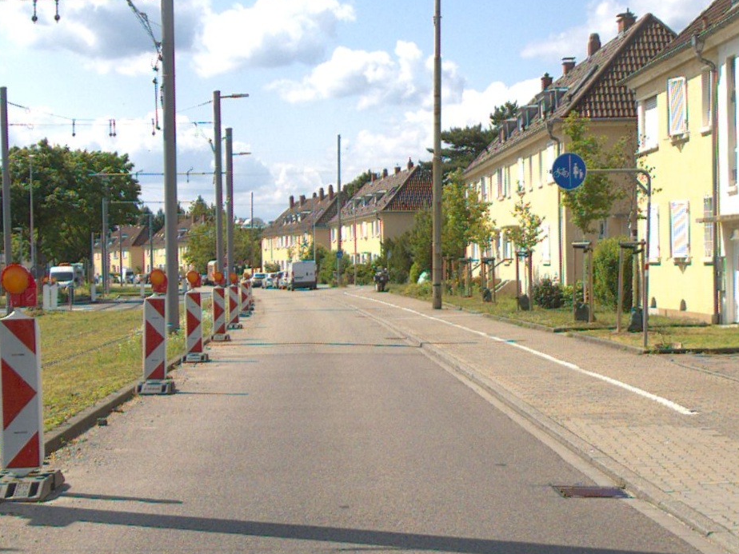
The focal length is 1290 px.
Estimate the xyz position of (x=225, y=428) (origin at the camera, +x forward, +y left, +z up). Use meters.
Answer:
(12.79, 1.43, -1.43)

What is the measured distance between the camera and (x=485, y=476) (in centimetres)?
988

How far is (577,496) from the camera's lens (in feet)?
29.4

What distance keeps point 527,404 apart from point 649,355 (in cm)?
672

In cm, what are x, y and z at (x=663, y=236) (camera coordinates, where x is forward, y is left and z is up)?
(3406, -777, 102)

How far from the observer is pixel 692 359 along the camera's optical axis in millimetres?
19538

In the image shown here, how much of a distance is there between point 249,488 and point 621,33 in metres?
45.4

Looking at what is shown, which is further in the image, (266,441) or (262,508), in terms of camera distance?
(266,441)

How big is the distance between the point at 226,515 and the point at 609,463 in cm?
350

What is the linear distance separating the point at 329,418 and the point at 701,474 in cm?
503

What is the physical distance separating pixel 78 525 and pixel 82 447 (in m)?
3.55

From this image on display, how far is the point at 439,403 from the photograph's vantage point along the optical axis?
15066 millimetres

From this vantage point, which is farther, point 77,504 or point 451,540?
point 77,504

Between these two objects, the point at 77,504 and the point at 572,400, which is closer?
the point at 77,504

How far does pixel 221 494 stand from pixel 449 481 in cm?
175

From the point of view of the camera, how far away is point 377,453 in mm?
10975

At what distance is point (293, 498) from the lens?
869cm

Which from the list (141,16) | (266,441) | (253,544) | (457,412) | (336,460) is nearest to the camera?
(253,544)

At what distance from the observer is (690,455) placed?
410 inches

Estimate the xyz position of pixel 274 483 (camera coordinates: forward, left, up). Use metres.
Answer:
(9.50, 0.69, -1.45)

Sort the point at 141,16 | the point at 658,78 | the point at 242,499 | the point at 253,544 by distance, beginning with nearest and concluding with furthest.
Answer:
the point at 253,544, the point at 242,499, the point at 141,16, the point at 658,78

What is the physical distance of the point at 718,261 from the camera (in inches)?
1160

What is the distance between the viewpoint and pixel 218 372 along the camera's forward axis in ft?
65.0
